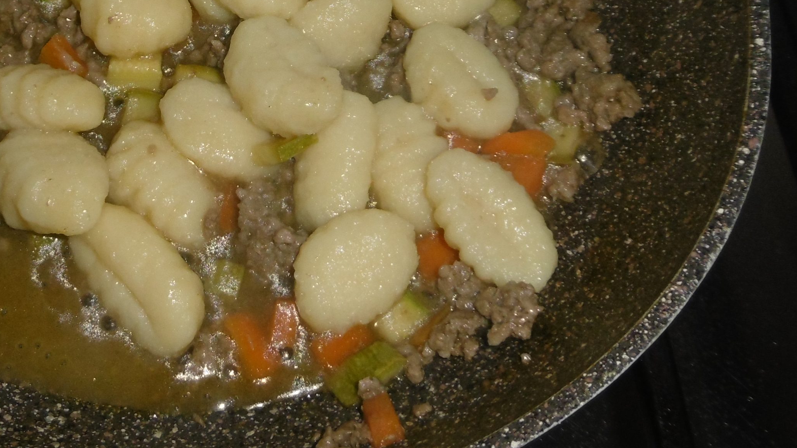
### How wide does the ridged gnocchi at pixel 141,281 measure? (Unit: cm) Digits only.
1.9

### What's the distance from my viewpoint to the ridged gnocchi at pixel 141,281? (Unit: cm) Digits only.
31.0

